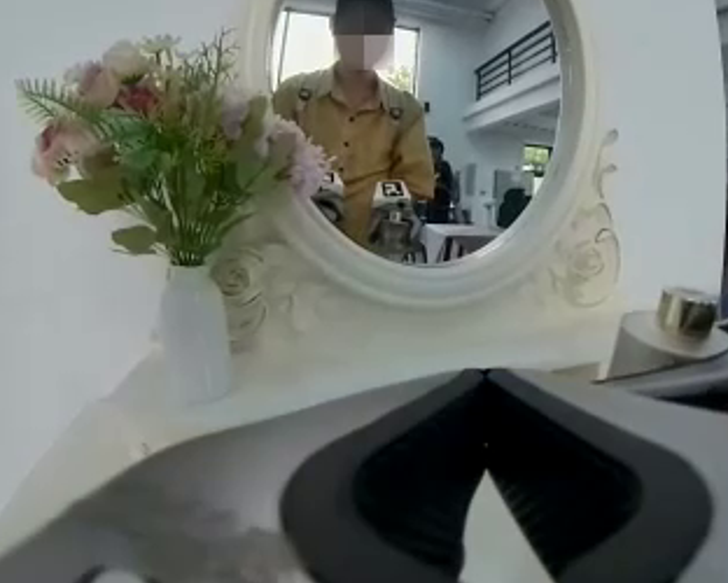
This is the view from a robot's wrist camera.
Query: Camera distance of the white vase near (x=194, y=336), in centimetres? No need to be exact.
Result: About 33 centimetres.
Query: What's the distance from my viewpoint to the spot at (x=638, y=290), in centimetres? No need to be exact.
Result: Looks like 53 centimetres.
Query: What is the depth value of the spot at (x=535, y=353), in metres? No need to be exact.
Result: About 0.42 metres.
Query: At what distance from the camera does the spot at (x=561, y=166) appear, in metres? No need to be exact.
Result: It's about 0.44 metres away.
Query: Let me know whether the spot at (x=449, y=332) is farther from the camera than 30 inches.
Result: no
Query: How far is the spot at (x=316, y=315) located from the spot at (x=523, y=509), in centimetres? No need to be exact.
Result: It's about 37 centimetres.
